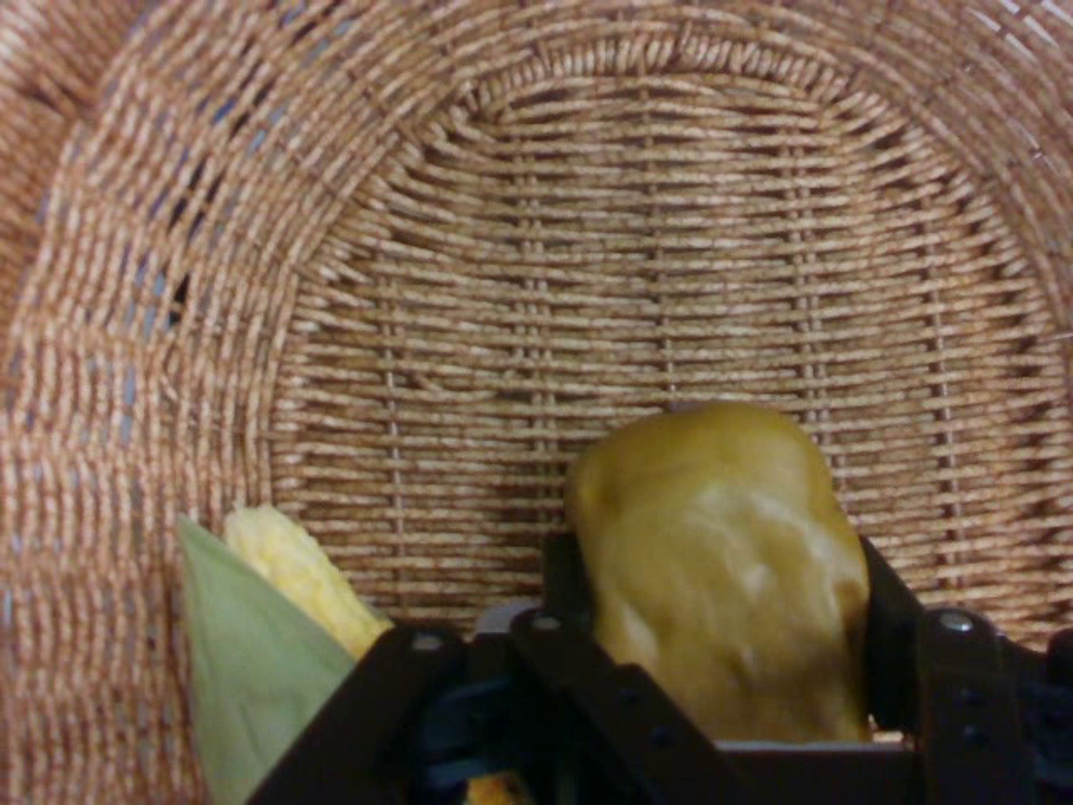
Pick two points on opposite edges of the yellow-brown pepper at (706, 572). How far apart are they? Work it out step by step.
True span ≈ 4.3 cm
Edge pixels: (587, 572), (867, 572)
Span in pixels = 867 - 587 = 280 px
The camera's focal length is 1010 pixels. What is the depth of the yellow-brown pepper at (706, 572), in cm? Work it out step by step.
Depth = focal length × true span / span in pixels = 1010 × 4.3 / 280 = 15.5 cm
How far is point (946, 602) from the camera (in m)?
0.217
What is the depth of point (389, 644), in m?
0.132
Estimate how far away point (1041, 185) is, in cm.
21.7
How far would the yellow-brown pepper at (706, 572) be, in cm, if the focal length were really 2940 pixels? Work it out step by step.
Depth = focal length × true span / span in pixels = 2940 × 4.3 / 280 = 45.1 cm
